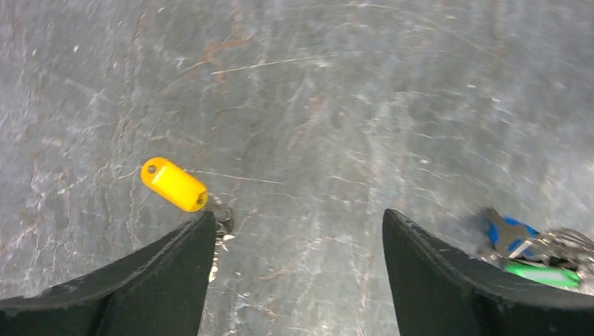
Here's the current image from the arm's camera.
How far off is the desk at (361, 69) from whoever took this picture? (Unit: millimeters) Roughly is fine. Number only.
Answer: 277
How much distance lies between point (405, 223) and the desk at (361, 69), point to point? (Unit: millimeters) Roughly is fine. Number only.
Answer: 181
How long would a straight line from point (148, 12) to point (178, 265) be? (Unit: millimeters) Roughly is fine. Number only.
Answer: 219
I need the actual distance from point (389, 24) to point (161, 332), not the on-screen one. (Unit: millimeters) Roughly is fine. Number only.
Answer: 266
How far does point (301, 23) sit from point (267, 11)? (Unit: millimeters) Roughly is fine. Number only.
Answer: 26
